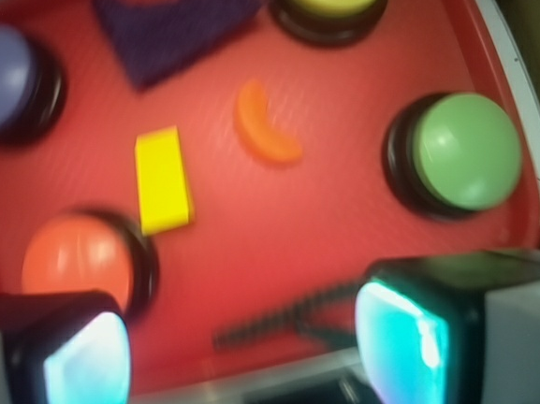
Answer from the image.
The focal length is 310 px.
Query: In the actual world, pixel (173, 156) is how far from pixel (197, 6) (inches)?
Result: ~4.1 in.
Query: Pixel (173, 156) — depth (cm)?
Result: ~19.9 cm.
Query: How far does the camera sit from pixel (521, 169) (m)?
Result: ~0.219 m.
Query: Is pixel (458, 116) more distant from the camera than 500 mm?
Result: No.
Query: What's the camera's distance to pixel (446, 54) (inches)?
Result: ~9.0 in.
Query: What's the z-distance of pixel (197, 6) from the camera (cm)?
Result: ~19.7 cm.
